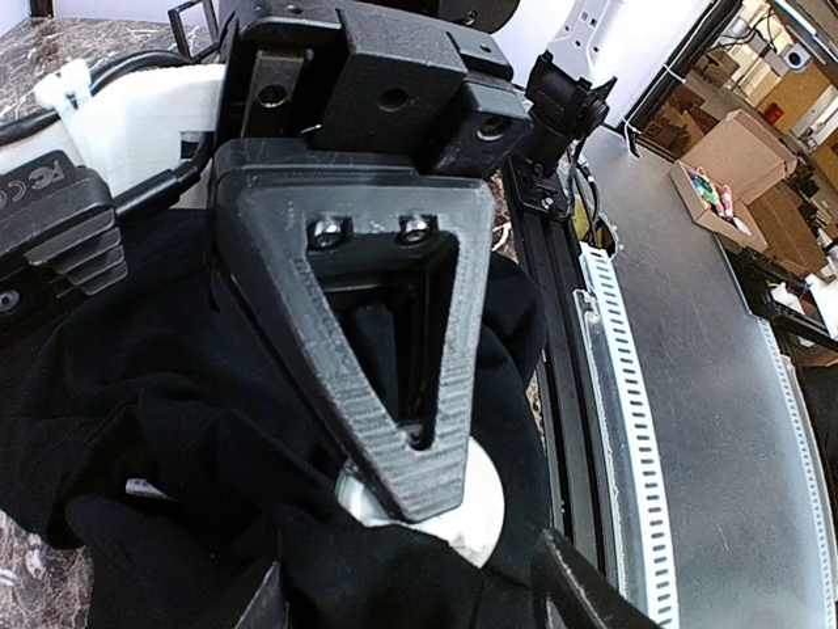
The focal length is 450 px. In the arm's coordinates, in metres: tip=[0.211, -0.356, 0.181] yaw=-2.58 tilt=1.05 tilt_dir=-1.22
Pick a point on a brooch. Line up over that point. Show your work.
Brooch: at (482, 522)
Where the gripper would land: (418, 554)
Gap right in the image: about 0.014 m
Gap up in the image: about 0.007 m
Image right, in the arm's axes = (cos(yaw), sin(yaw)) = (cos(-2.58), sin(-2.58)) = (-0.846, -0.533)
Image up, in the arm's axes = (-sin(yaw), cos(yaw)) = (0.533, -0.846)
Move = gap right * image right + gap up * image up = 0.014 * (-0.846, -0.533) + 0.007 * (0.533, -0.846) = (-0.008, -0.013) m
New position = tip + move = (0.211, -0.356) + (-0.008, -0.013) = (0.203, -0.369) m
Distance to move = sqrt((-0.008)^2 + (-0.013)^2) = 0.015 m
Already lined up (within 0.02 m)? 0.015 < 0.02, so yes
